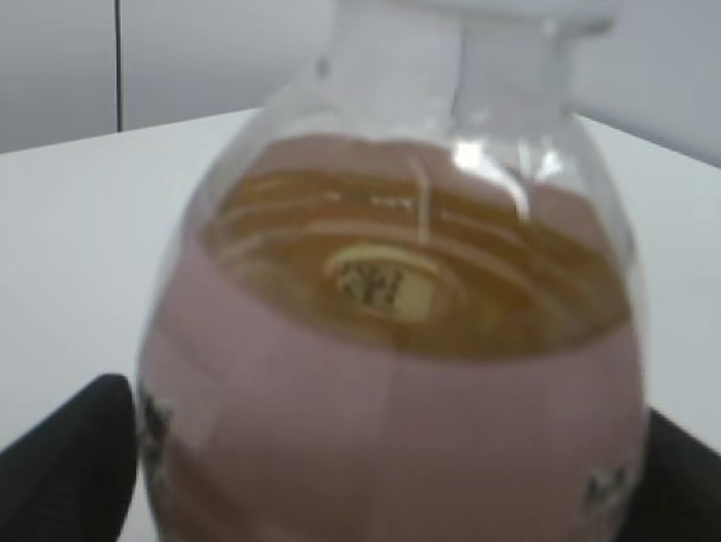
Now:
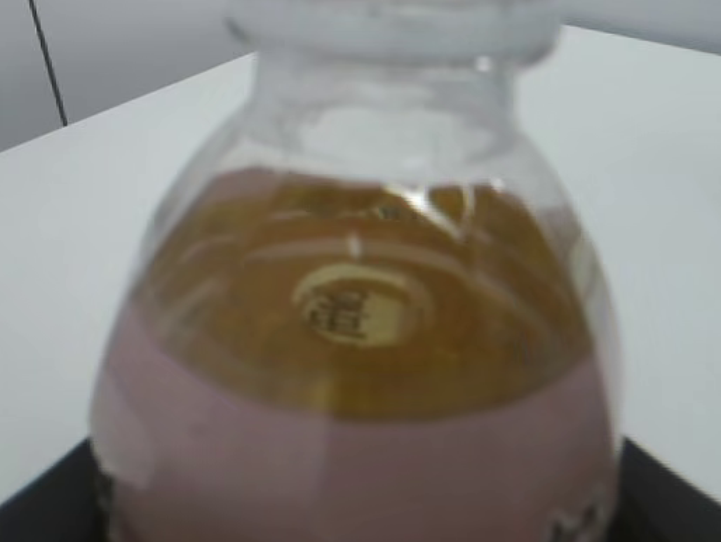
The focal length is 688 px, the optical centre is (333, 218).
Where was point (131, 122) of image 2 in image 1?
[186, 141]
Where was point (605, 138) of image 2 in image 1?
[650, 246]
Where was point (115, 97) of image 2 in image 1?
[171, 117]
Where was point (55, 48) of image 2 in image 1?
[127, 59]
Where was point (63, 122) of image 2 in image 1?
[117, 131]
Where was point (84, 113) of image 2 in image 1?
[139, 126]
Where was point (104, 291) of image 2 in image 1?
[137, 291]
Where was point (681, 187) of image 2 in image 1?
out of view
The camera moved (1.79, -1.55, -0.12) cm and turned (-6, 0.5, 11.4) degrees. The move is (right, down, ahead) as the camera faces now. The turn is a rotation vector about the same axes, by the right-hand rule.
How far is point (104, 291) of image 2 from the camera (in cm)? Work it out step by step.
In image 1: (137, 291)
Lens distortion: small
With the camera's turn undone = (137, 291) rotated by (6, -0.5, -11.4) degrees = (143, 257)
Parallax in x = 143 − 104 = 39 px
Pixels from centre = 143 − 333 = -190 px
Depth = (focal length × move right − pixels from centre × move ahead) / parallax = (688 × 1.79 − (-190) × (-0.12)) / 39 = (1231.52 − 22.8) / 39 = 1208.72 / 39 = 31.0 cm
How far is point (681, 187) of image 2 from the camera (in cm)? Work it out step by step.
In image 1: out of view, so can't triangulate
Depth ≈ 36.6 cm
